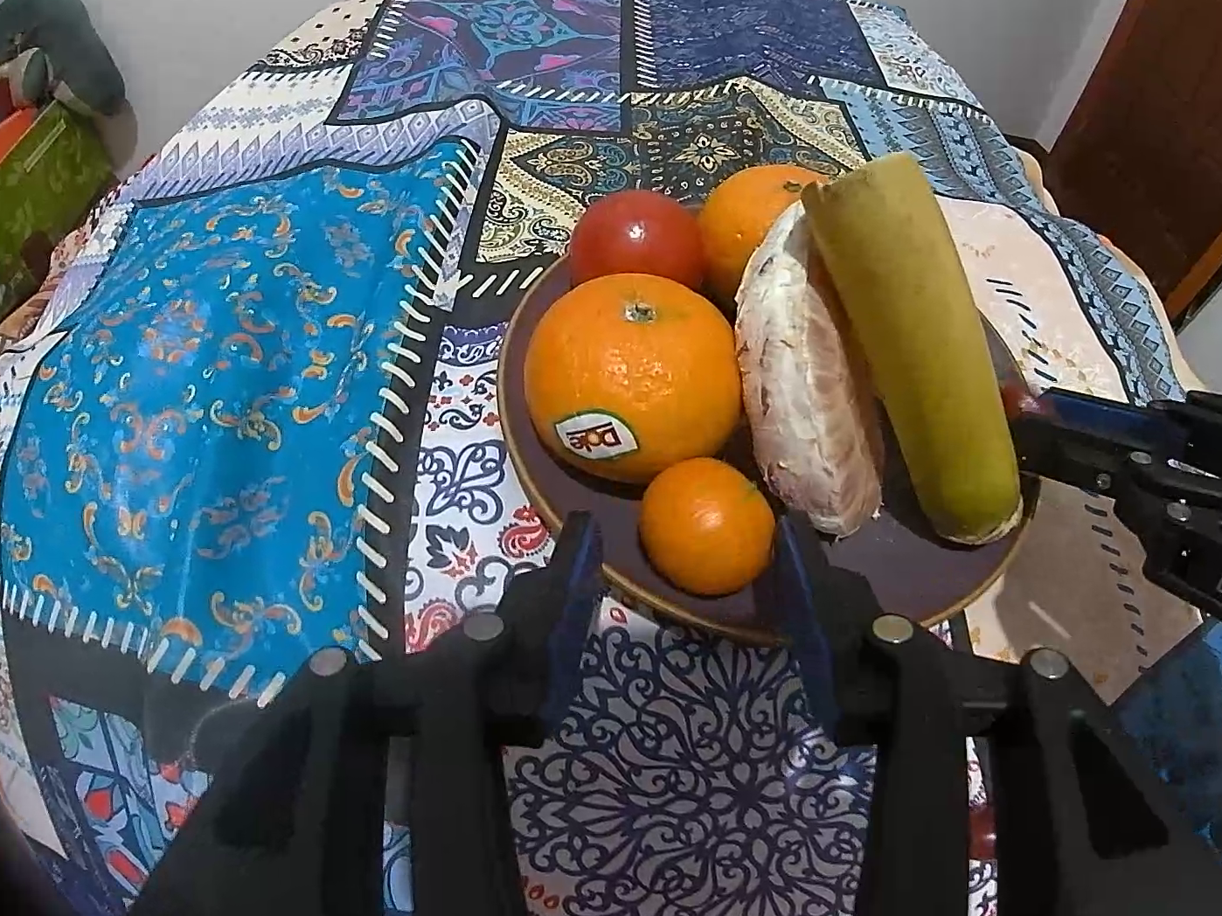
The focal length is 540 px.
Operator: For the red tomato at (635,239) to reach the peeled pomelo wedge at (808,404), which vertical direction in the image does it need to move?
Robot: down
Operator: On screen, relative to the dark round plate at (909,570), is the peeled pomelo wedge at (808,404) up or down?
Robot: up
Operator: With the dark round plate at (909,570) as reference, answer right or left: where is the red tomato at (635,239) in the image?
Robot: left
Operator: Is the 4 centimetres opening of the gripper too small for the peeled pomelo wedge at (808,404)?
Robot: No.
